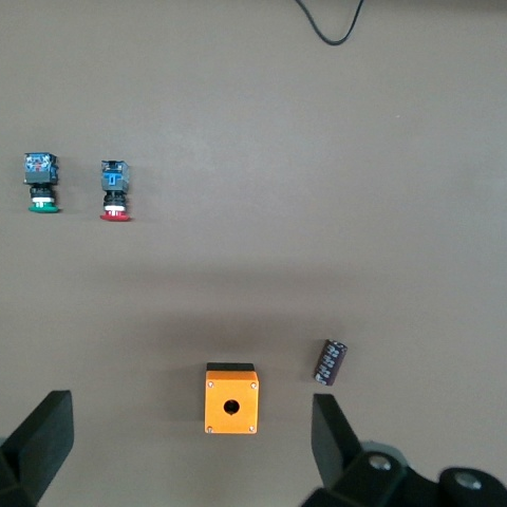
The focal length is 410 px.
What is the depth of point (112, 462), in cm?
63.1
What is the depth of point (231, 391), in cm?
55.7
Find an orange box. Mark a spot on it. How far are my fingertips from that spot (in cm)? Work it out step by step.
Where the fingertips would meet: pixel (196, 403), depth ≈ 16.4 cm
Orange box: pixel (231, 398), depth ≈ 55.8 cm
Ahead = object depth − fingertip depth = 55.8 − 16.4 = 39.4 cm
Right of the fingertips ≈ 2.2 cm
Down from the fingertips ≈ 13.7 cm
Straight-line distance = √(ahead² + right² + down²) = √(39.4² + 2.2² + 13.7²) = 41.8 cm
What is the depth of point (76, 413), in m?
0.62
